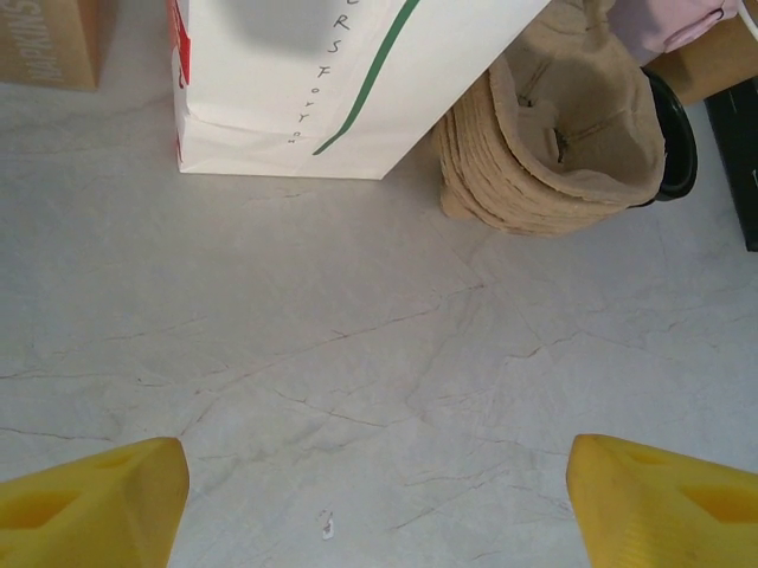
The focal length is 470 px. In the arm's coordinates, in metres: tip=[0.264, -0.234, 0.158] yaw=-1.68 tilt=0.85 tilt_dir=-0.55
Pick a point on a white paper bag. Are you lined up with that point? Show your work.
White paper bag: at (297, 83)
Where the gripper would land if lowered vertically: (243, 443)
Gap right in the image ~ -0.007 m (as if seen from straight overhead; perspective puts the point's pixel right of the landing spot)
Gap up in the image ~ 0.127 m
Image right, in the arm's axes = (cos(yaw), sin(yaw)) = (cos(-1.68), sin(-1.68)) = (-0.109, -0.994)
Image up, in the arm's axes = (-sin(yaw), cos(yaw)) = (0.994, -0.109)
Move = gap right * image right + gap up * image up = -0.007 * (-0.109, -0.994) + 0.127 * (0.994, -0.109) = (0.127, -0.007) m
Target = tip + move = (0.264, -0.234) + (0.127, -0.007) = (0.391, -0.241) m
Distance to move = sqrt(0.127**2 + (-0.007)**2) = 0.127 m
Lined up (within 0.02 m)? 0.127 >= 0.02, so no
